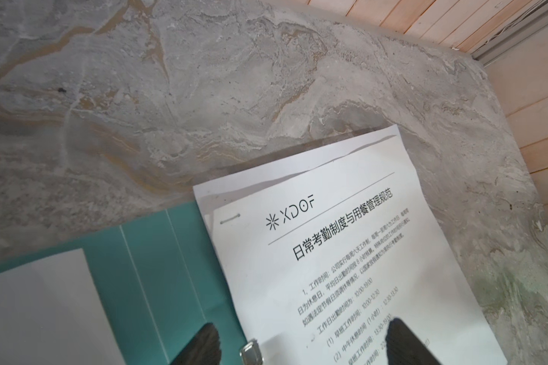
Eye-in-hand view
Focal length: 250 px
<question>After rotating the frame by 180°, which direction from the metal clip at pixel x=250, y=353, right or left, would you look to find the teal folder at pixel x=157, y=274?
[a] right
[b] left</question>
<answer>[a] right</answer>
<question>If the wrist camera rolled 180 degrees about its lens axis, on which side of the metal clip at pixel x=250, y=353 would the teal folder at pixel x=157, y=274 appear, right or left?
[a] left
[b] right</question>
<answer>[b] right</answer>
